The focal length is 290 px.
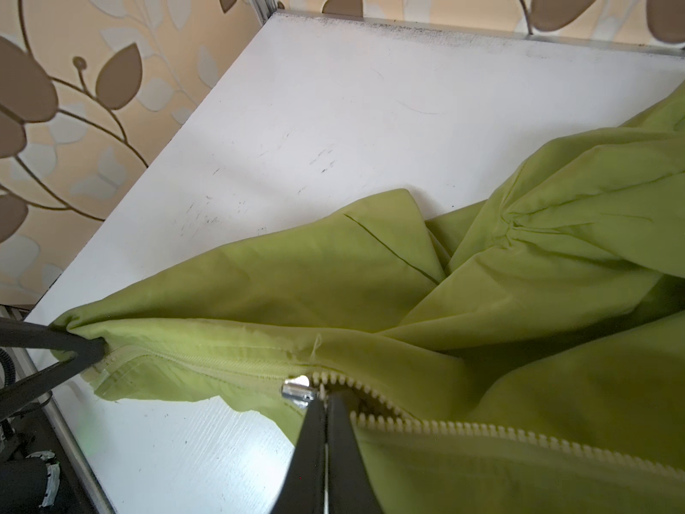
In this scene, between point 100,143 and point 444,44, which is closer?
point 444,44

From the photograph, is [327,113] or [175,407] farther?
[327,113]

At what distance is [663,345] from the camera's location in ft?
0.582

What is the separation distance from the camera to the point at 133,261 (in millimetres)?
405

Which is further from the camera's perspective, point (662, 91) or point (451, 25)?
point (451, 25)

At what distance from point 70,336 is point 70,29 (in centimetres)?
45.8

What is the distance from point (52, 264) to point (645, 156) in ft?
2.486

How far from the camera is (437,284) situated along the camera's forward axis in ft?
0.882

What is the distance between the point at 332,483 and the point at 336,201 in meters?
0.322

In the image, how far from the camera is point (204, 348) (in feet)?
0.528

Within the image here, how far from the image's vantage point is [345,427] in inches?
3.08

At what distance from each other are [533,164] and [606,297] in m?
0.105

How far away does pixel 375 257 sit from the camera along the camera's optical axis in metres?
0.289

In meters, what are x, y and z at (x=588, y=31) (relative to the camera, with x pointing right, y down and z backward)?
(0.312, -0.271, -0.379)

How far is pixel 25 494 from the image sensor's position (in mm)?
280

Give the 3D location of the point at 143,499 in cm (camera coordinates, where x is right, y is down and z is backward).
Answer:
(-20.6, 23.2, -28.8)

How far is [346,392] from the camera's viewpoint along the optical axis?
4.70 inches
